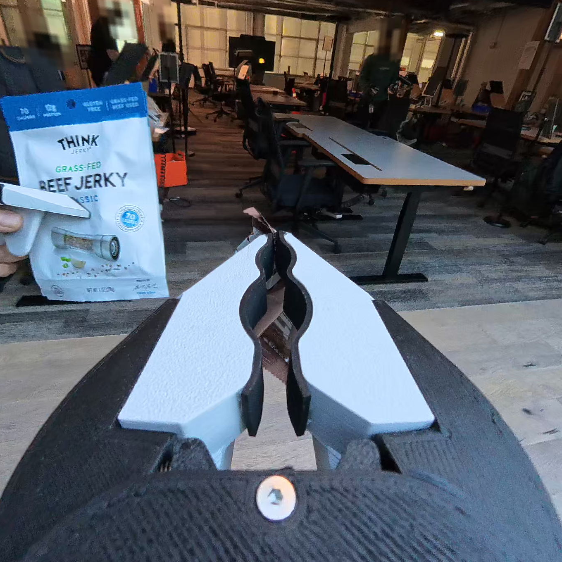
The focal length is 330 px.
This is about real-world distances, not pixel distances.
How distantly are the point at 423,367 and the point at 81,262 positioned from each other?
0.298 m

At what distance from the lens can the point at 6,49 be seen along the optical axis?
1.144 metres

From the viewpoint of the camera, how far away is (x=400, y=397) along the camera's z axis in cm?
7.0

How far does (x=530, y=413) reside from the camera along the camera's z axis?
4.866ft

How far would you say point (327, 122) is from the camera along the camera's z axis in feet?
10.916

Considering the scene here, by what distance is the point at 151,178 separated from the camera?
0.273 meters

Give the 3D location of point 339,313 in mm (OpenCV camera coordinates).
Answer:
(16, 8, 91)

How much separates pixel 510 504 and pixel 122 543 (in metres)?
0.058

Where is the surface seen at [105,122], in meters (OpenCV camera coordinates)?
(-0.143, -0.130, 0.263)

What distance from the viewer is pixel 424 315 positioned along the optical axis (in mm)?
1997

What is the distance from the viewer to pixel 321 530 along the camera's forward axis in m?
0.048

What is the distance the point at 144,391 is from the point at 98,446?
12mm

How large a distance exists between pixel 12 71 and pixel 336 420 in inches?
66.05

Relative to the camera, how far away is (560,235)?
3262mm

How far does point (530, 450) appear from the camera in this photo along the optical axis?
52.71 inches

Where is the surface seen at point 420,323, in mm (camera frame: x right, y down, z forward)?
(794, 235, 1926)
